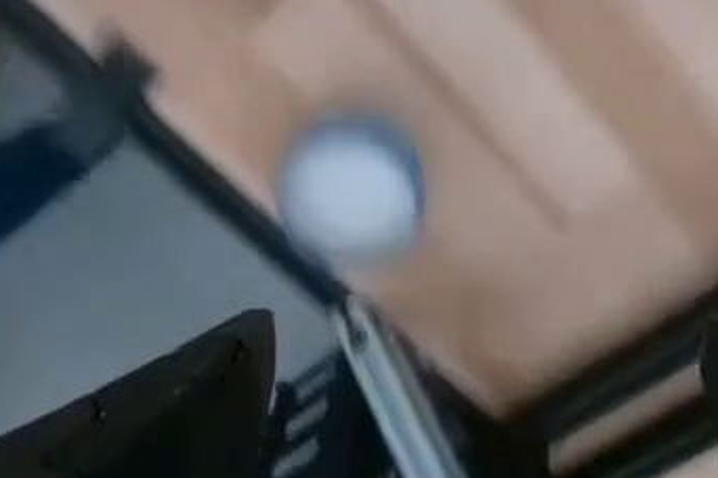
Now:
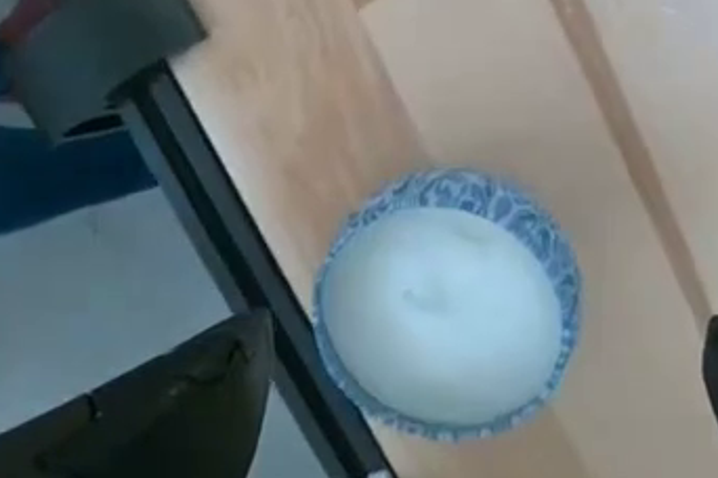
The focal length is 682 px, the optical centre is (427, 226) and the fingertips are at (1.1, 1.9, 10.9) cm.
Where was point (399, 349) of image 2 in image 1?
[332, 221]
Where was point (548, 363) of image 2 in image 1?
[410, 201]
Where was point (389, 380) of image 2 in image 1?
[333, 240]
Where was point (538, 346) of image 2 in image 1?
[401, 196]
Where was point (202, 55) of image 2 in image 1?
[159, 83]
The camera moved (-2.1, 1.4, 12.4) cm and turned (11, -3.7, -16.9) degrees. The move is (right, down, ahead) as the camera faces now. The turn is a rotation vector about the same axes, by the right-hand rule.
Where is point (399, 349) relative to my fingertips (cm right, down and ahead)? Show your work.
In image 1: (332, 221)
Lens distortion: small
With the camera's turn undone = (332, 221) rotated by (-11, 3.7, 16.9) degrees = (361, 330)
Disparity in x = 361 − 399 = -38 px
Pixels from centre = 361 − 427 = -66 px
Depth = (focal length × move right − pixels from centre × move ahead) / disparity = (682 × (-2.1) − (-66) × 12.4) / (-38) = (-1432.2 − (-818.4)) / (-38) = -613.8 / (-38) = 16.2 cm
Right of the camera = (x − centre x) × depth / focal length = (399 − 427) × 16.2 / 682 = -0.7 cm
Down from the camera = (y − centre y) × depth / focal length = (349 − 226) × 16.2 / 682 = 2.9 cm
Offset = (right, down, depth) − fingertips = (-0.7, 2.9, 16.2) − (1.1, 1.9, 10.9) = (-1.8, 1.0, 5.3) cm
Between the fingers? no
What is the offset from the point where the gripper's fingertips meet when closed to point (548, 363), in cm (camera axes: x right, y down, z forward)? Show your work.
In image 1: (410, 201)
Lens distortion: small
With the camera's turn undone = (410, 201) rotated by (-11, 3.7, 16.9) degrees = (442, 334)
Disparity in x = 442 − 548 = -106 px
Pixels from centre = 442 − 427 = 15 px
Depth = (focal length × move right − pixels from centre × move ahead) / disparity = (682 × (-2.1) − 15 × 12.4) / (-106) = (-1432.2 − 186) / (-106) = -1618.2 / (-106) = 15.3 cm
Right of the camera = (x − centre x) × depth / focal length = (548 − 427) × 15.3 / 682 = 2.7 cm
Down from the camera = (y − centre y) × depth / focal length = (363 − 226) × 15.3 / 682 = 3.1 cm
Offset = (right, down, depth) − fingertips = (2.7, 3.1, 15.3) − (1.1, 1.9, 10.9) = (1.6, 1.2, 4.4) cm
Between the fingers? no
